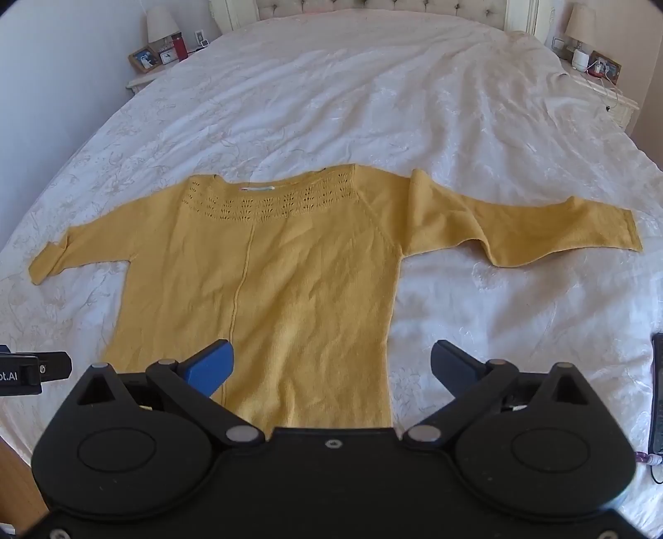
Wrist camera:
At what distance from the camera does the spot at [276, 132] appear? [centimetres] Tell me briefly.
Along the camera's viewing axis, the spot at [276, 132] is 55.9 cm out.

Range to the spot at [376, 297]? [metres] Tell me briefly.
The spot at [376, 297] appears at a camera distance of 0.350 m.

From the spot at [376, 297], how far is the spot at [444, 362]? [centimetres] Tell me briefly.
The real-world distance between the spot at [376, 297] and the spot at [444, 362] is approximately 23.3 cm.

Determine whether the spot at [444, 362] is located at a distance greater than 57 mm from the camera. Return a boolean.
true

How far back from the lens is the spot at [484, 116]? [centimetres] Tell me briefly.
The spot at [484, 116] lies at roughly 55.1 cm from the camera.

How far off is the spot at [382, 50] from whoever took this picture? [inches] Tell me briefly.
The camera is separated from the spot at [382, 50] by 30.9 in.

